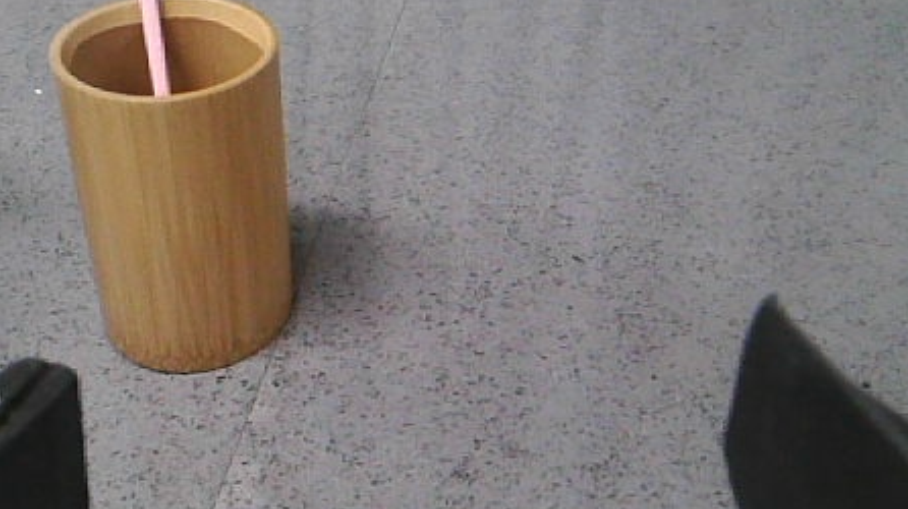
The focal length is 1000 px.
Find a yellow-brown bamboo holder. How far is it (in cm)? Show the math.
Position in the image: (180, 174)
Opposite edges: (81, 202), (283, 160)
Apparent span = √((283 - 81)² + (202 - 160)²) = 206 px
Real span ≈ 7.6 cm
Distance = focal length × real span / apparent span = 1000 × 7.6 / 206 = 36.9 cm
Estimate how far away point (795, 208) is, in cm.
49.7
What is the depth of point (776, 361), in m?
0.10
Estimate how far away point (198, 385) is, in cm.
40.0
